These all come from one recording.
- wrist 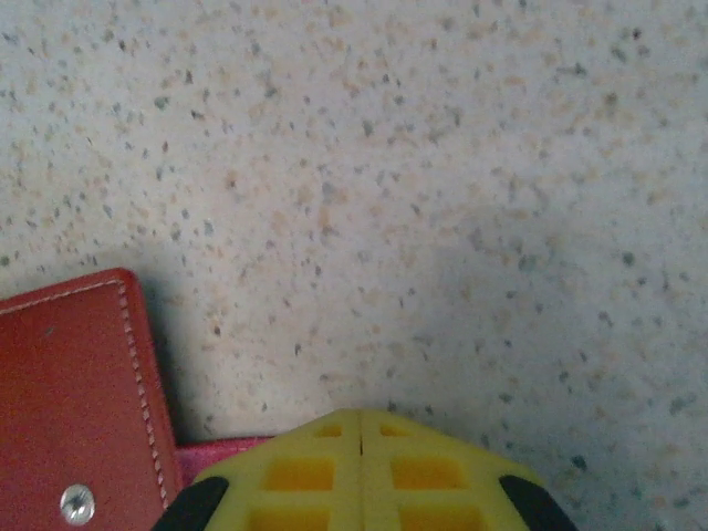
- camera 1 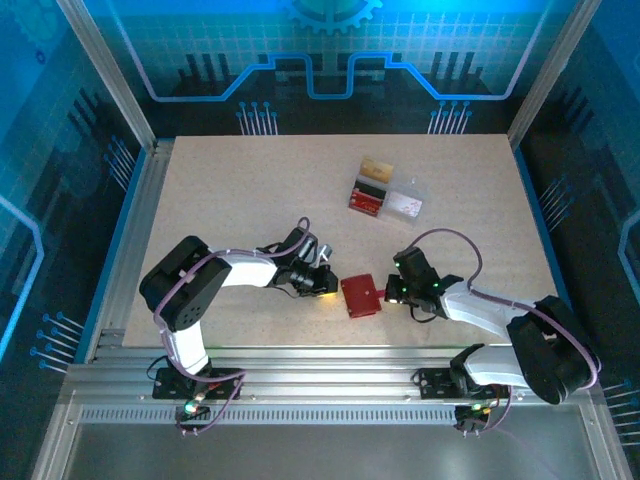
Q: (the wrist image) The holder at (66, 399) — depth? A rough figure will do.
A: 111 mm
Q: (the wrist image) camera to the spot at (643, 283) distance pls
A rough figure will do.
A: 80 mm
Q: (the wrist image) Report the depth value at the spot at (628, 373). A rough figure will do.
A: 81 mm
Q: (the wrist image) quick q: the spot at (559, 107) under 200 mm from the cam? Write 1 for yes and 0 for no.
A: 1
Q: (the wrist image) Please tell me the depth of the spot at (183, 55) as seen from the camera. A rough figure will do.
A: 110 mm
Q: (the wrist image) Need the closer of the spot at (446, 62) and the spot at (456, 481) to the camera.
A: the spot at (456, 481)
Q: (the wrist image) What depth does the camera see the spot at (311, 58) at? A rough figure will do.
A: 99 mm
